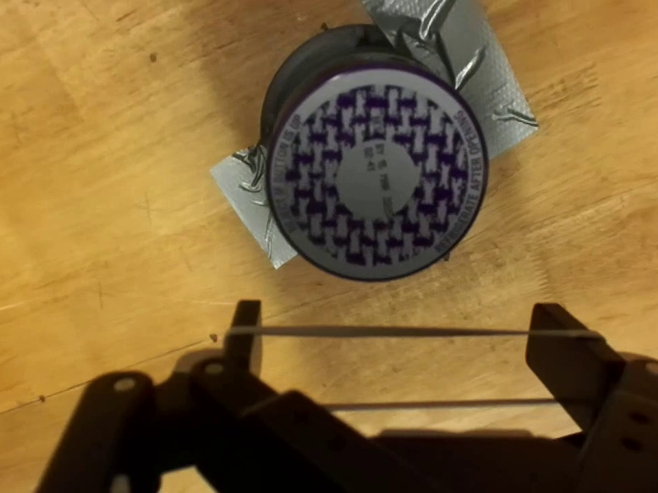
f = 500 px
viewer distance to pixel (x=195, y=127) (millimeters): 275
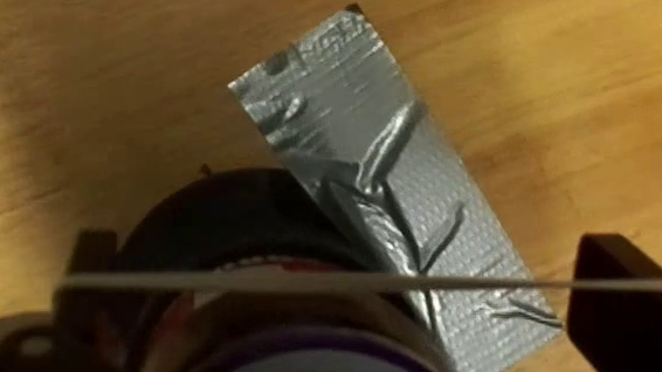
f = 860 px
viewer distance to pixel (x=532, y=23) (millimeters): 278
